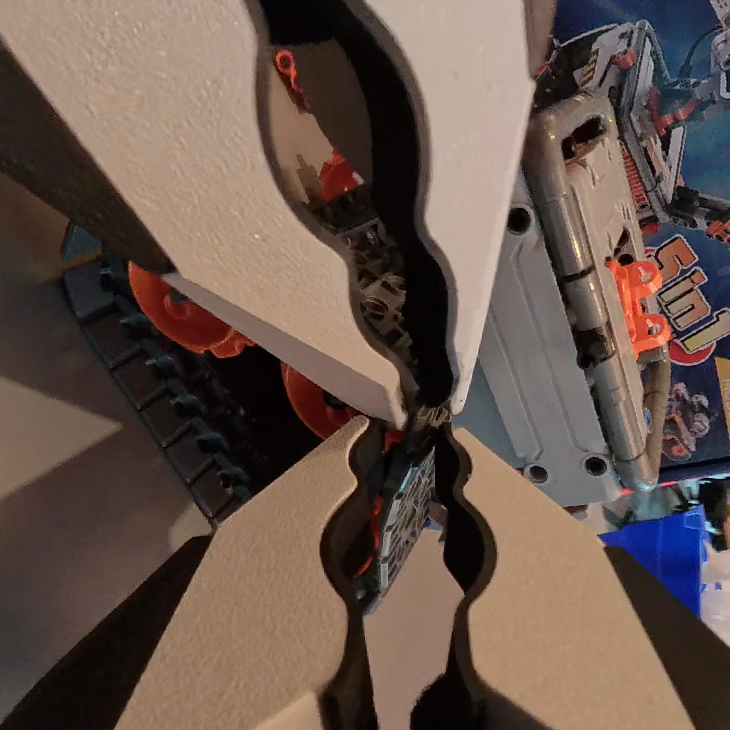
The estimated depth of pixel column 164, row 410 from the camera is 16.7 centimetres.
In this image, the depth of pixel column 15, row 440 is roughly 13.9 centimetres.
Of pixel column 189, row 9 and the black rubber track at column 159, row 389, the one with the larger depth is the black rubber track at column 159, row 389.
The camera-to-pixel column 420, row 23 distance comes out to 8.7 centimetres.
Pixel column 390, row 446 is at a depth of 13.3 centimetres.
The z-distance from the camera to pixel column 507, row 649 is 6.9 centimetres.
